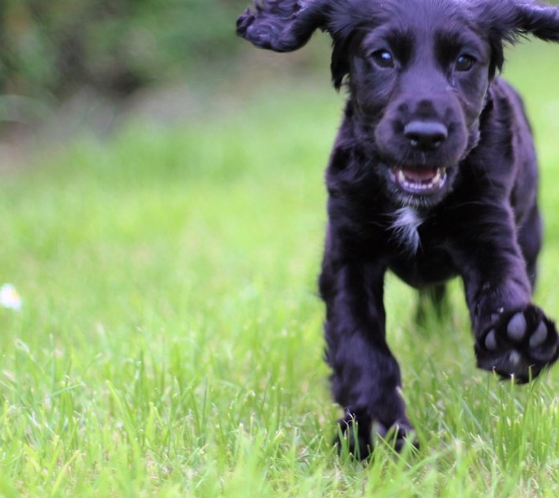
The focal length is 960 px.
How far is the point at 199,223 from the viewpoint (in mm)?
4209

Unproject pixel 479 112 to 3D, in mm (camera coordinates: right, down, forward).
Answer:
(462, -315, 2213)

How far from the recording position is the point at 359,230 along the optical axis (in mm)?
2242

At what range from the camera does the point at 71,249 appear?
12.3 feet

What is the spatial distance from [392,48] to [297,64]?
266 inches

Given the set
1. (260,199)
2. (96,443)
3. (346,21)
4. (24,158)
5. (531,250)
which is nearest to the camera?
(96,443)

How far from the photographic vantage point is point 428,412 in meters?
2.19

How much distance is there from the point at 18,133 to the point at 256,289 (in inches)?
134

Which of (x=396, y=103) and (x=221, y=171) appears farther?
(x=221, y=171)

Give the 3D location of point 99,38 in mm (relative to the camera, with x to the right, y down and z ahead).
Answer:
(-1119, -1306, 5918)

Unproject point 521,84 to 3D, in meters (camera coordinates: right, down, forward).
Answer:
(2.12, -1.44, 8.39)

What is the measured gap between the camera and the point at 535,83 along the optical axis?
853 cm

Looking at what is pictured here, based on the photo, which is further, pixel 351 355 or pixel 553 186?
pixel 553 186

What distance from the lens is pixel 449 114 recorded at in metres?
2.03

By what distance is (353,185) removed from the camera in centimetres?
227

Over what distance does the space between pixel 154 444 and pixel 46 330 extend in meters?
0.91

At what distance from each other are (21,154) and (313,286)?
302 centimetres

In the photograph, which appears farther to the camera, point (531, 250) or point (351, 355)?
point (531, 250)

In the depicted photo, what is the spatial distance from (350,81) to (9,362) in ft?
3.60

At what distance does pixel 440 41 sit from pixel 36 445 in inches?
48.2

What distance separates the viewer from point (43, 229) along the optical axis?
387 centimetres

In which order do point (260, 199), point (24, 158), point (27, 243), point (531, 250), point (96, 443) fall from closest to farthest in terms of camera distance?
point (96, 443) → point (531, 250) → point (27, 243) → point (260, 199) → point (24, 158)

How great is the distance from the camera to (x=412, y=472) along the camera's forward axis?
1.84 metres
